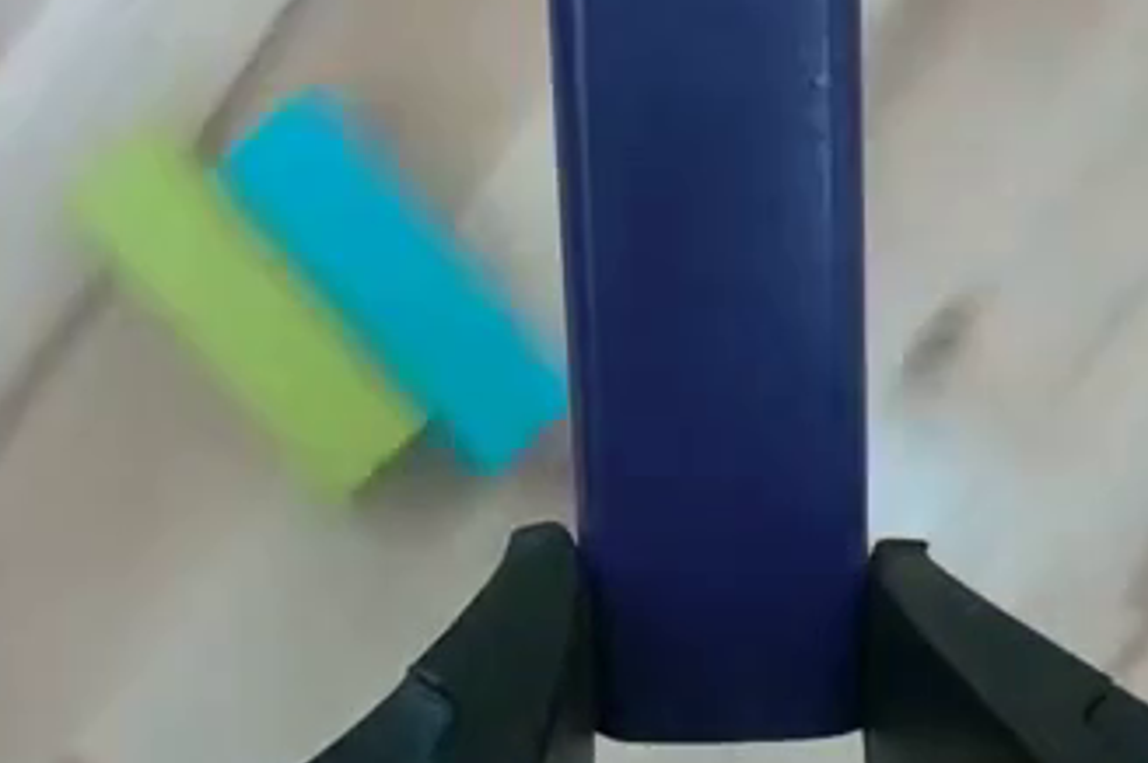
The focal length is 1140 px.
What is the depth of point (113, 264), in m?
0.216
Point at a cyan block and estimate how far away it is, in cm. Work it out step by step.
Location: (309, 173)
Edge pixels: (261, 123), (537, 430)
Size in pixels = √((537 − 261)² + (430 − 123)²) = 413 px
True size ≈ 7.5 cm
Distance = focal length × true size / size in pixels = 1140 × 7.5 / 413 = 20.7 cm
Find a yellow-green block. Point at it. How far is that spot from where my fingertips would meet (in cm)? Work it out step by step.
Where the fingertips would meet: at (738, 587), depth ≈ 11.0 cm
Yellow-green block: at (208, 274), depth ≈ 20.4 cm
Forward = object depth − fingertip depth = 20.4 − 11.0 = 9.4 cm
Right of the fingertips ≈ -8.7 cm
Down from the fingertips ≈ -4.0 cm
Distance = √(forward² + right² + down²) = √(9.4² + (-8.7)² + (-4.0)²) = 13.4 cm
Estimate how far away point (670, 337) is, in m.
0.089
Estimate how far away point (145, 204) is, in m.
0.204
